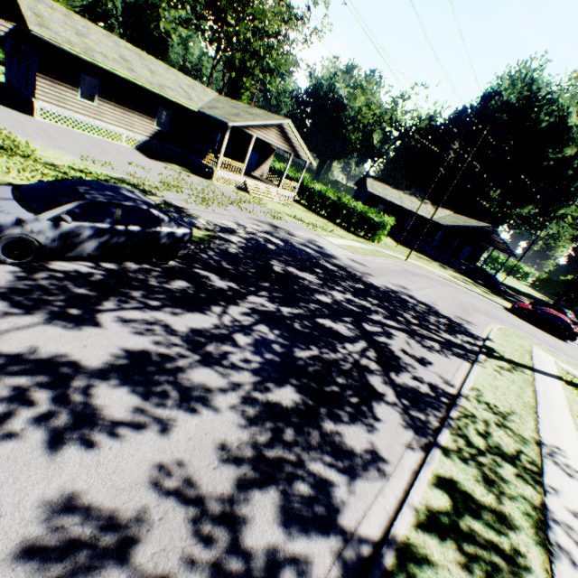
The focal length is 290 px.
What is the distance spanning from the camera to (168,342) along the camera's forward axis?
5.70m

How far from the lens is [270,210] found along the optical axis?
22500mm

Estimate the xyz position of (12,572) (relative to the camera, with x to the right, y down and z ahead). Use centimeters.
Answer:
(-242, 247, 253)

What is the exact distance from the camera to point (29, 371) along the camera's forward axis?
162 inches

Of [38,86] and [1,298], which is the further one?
[38,86]

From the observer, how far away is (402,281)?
1916 cm

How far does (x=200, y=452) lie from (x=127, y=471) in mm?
902

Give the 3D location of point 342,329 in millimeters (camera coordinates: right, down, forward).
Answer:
(1732, 1295, 9312)

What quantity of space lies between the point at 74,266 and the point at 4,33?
746 inches

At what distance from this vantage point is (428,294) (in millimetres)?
18766

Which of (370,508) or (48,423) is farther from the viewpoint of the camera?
(370,508)

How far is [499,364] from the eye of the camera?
1211 centimetres

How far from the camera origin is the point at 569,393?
502 inches

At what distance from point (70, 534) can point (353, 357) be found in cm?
656

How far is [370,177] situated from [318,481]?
46.2m

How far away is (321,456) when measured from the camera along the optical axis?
482cm

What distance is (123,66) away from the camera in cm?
1947

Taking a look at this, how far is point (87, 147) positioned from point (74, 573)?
67.0 feet

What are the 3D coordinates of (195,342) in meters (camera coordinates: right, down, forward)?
(-1.94, 1.12, 6.01)

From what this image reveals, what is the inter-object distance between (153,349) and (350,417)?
4.11 m

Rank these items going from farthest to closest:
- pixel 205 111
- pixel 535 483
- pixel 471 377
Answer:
pixel 205 111
pixel 471 377
pixel 535 483

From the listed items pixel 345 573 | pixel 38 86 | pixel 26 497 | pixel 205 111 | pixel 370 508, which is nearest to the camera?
pixel 26 497

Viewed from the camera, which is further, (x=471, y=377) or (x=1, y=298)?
(x=471, y=377)
